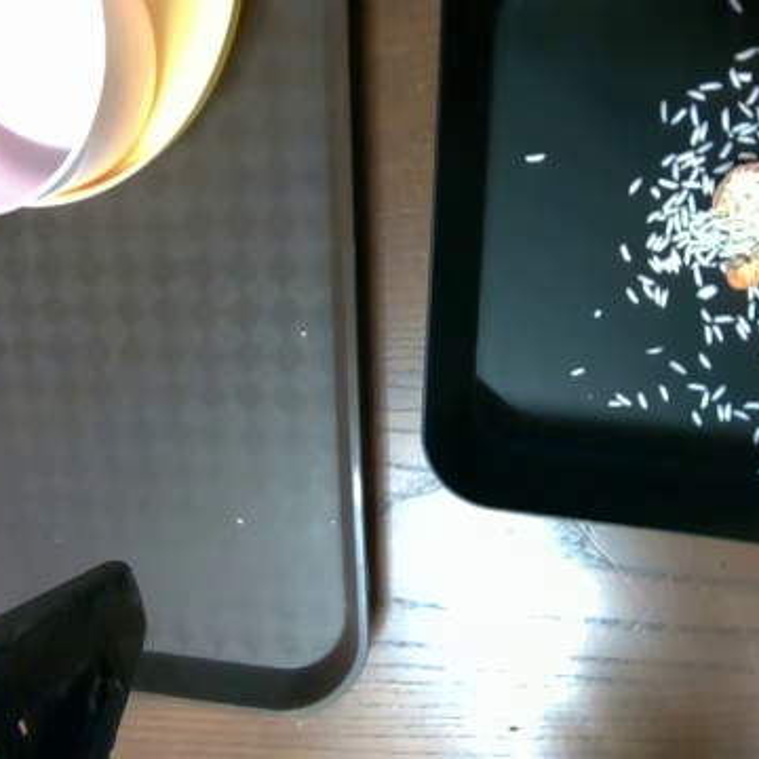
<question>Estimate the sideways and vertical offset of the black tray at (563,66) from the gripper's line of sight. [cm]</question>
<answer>3.1 right, 7.1 up</answer>
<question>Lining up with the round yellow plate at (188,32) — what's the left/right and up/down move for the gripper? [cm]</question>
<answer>9.8 left, 8.2 up</answer>
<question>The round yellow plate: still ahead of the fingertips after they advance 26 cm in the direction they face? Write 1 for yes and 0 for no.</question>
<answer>0</answer>
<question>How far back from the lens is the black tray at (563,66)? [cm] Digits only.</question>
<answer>23.4</answer>
